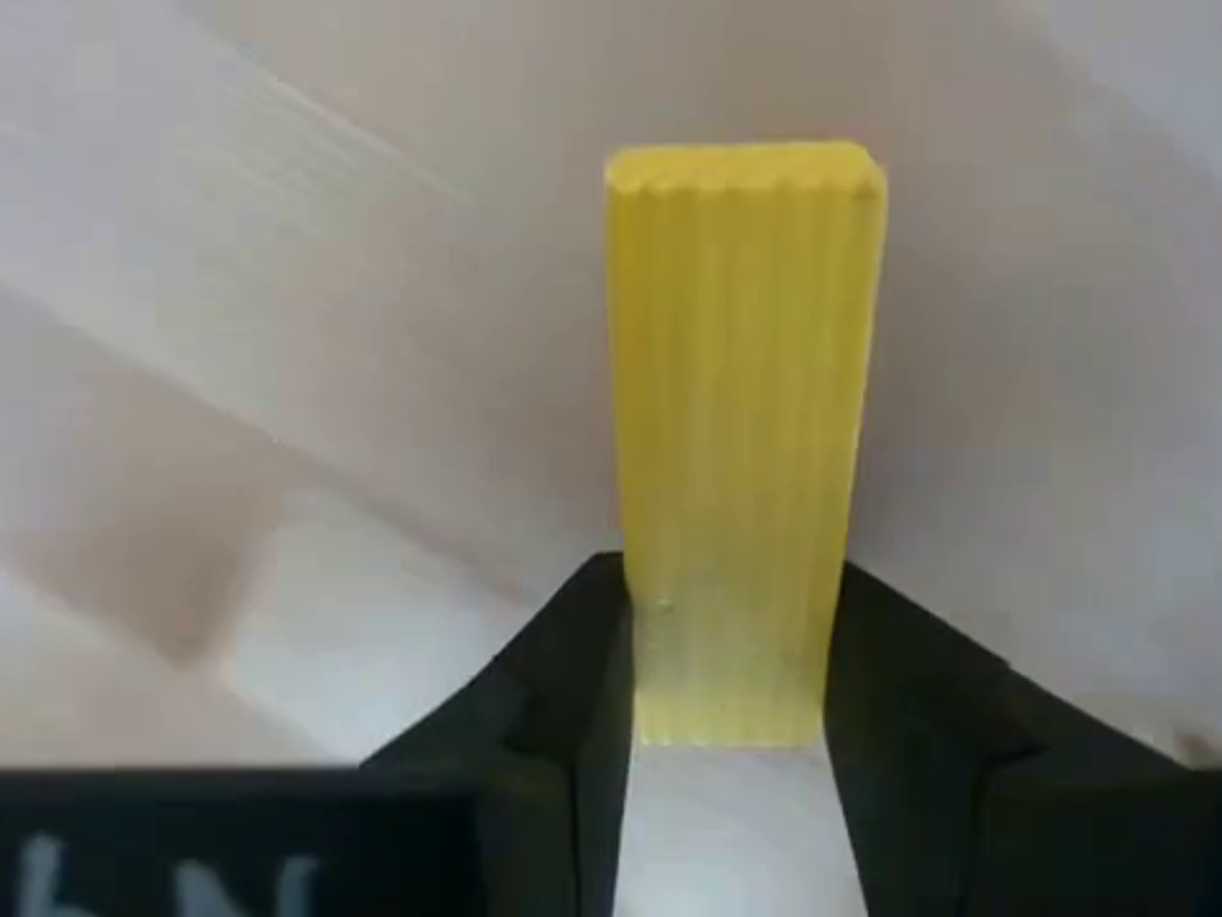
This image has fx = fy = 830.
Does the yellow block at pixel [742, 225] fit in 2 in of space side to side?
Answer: yes
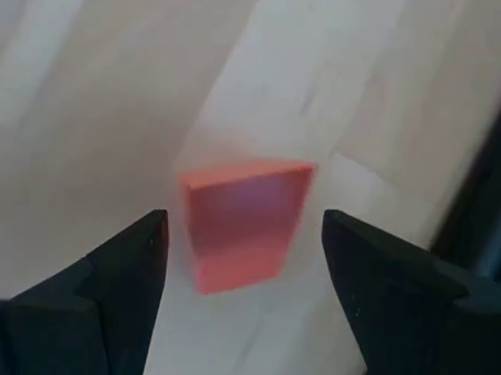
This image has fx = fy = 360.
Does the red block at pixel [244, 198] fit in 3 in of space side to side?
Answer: yes
